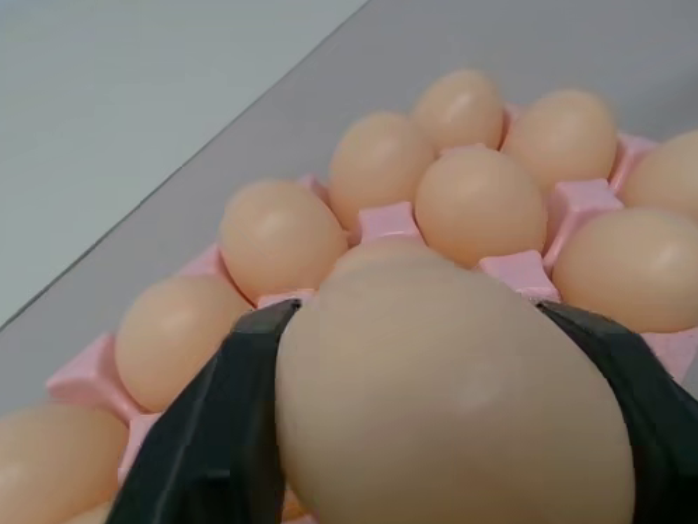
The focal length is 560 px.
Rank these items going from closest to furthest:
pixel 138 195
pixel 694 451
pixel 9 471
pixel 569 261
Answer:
pixel 694 451 → pixel 9 471 → pixel 569 261 → pixel 138 195

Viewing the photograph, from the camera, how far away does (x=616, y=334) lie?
0.255ft

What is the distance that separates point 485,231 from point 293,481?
0.103 metres

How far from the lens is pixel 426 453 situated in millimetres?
61

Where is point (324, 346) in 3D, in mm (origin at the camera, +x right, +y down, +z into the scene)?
(-3, 11, 70)

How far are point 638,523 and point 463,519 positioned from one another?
0.020 metres

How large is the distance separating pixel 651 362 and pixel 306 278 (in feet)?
0.337

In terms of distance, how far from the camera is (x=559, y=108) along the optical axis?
195 mm

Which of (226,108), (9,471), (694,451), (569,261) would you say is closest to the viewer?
(694,451)

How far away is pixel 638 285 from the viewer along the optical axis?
0.424 ft

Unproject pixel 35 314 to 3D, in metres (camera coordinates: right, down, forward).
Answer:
(-0.122, 0.021, 0.216)

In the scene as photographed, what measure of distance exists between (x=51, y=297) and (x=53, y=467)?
0.383 ft

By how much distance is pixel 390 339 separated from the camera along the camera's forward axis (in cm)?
6.7

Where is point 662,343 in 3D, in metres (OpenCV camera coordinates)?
(0.074, 0.019, 0.127)

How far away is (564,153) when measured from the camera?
184 millimetres

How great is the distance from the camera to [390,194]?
7.20 inches

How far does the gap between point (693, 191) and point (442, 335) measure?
13.3cm

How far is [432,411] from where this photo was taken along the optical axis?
6.2 cm

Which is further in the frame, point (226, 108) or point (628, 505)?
point (226, 108)

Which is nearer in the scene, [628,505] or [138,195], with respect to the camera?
[628,505]

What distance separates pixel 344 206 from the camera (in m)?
0.190

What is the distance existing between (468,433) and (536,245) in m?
0.107

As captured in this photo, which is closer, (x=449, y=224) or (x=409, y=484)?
(x=409, y=484)
